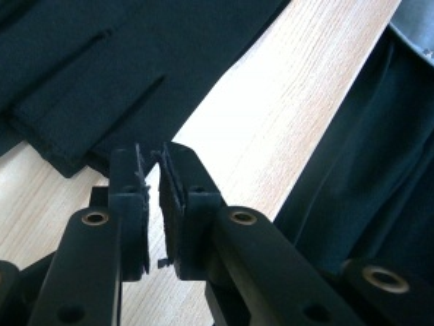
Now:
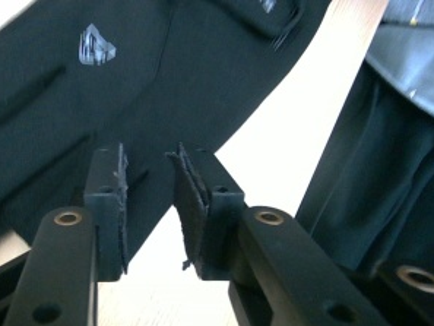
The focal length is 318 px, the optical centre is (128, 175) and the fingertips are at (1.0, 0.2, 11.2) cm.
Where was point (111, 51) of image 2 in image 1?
out of view
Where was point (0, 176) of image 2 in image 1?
[10, 76]
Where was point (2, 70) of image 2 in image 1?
out of view
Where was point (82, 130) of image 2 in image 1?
[96, 28]
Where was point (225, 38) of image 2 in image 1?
out of view
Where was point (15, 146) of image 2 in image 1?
[23, 46]
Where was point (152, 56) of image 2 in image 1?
out of view
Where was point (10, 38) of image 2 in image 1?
out of view
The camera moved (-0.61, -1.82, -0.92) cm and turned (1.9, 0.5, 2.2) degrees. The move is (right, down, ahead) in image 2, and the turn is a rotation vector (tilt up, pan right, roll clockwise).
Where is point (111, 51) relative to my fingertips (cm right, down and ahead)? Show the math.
In image 1: out of view, so can't triangulate
Depth by eye ≈ 13.2 cm
Right of the camera = (x - centre x) · depth / focal length = (111 - 128) · 13.2 / 318 = -0.7 cm
Down from the camera = (y - centre y) · depth / focal length = (51 - 175) · 13.2 / 318 = -5.1 cm
Offset = (right, down, depth) - fingertips = (-0.7, -5.1, 13.2) - (1.0, 0.2, 11.2) = (-1.7, -5.3, 2.0) cm
Between the fingers? no
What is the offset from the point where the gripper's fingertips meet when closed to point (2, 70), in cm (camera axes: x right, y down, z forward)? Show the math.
In image 1: out of view, so can't triangulate
Depth by eye ≈ 11.7 cm
Right of the camera = (x - centre x) · depth / focal length = (2 - 128) · 11.7 / 318 = -4.6 cm
Down from the camera = (y - centre y) · depth / focal length = (70 - 175) · 11.7 / 318 = -3.9 cm
Offset = (right, down, depth) - fingertips = (-4.6, -3.9, 11.7) - (1.0, 0.2, 11.2) = (-5.6, -4.1, 0.5) cm
Between the fingers? no
